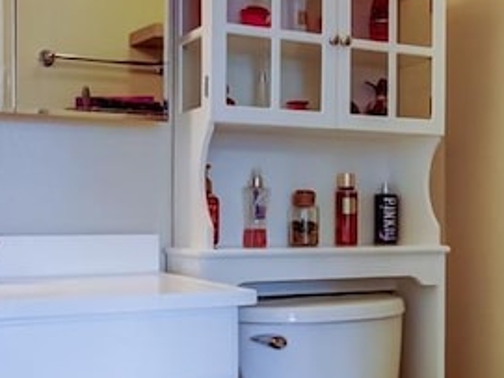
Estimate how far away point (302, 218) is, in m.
1.925
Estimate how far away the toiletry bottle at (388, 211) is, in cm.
197.9
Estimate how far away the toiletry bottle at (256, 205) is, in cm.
188.6
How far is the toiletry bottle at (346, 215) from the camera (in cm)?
193.2
